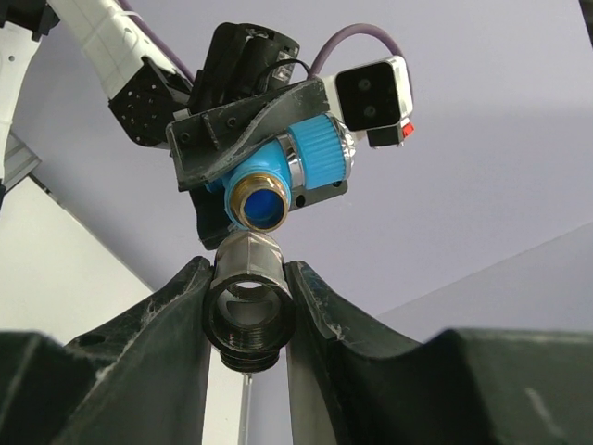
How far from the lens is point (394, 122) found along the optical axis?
27.1 centimetres

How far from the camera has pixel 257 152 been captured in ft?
0.682

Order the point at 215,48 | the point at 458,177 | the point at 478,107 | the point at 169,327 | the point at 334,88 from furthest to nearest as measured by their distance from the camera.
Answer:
the point at 458,177 → the point at 478,107 → the point at 215,48 → the point at 334,88 → the point at 169,327

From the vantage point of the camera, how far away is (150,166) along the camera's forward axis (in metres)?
0.754

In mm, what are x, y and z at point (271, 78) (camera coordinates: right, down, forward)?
(-21, -115, 318)

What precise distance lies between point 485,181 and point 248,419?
0.741 metres

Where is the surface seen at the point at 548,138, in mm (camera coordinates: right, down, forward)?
(454, -153, 769)

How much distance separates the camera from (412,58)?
2.225ft

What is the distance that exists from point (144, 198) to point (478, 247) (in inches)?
27.89

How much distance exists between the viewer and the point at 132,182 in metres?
0.768

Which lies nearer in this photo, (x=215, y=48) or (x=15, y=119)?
(x=215, y=48)

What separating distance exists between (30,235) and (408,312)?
2.607 feet

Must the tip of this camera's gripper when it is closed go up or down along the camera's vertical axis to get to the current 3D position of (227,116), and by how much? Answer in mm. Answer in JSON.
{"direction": "up", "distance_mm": 81}

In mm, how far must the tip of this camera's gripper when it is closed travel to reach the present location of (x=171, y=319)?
64

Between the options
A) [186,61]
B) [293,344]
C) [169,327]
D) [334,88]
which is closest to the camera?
[169,327]

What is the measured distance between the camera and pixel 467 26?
658 millimetres

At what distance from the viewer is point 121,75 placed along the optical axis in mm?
341

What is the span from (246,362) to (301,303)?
1.01 inches

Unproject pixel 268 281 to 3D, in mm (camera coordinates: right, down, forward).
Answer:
(-8, 17, 115)

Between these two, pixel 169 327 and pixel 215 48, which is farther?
pixel 215 48

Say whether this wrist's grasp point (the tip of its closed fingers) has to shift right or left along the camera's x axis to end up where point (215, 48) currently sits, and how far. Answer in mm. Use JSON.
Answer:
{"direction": "left", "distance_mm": 50}

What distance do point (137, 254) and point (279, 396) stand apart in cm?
47.6

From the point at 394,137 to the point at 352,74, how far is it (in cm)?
5.1

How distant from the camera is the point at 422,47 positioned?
67.0cm

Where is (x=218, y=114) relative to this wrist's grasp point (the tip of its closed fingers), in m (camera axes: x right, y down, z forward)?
(-0.029, -0.082, 0.088)

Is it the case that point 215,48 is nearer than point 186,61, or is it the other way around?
point 215,48

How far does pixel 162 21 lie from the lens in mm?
616
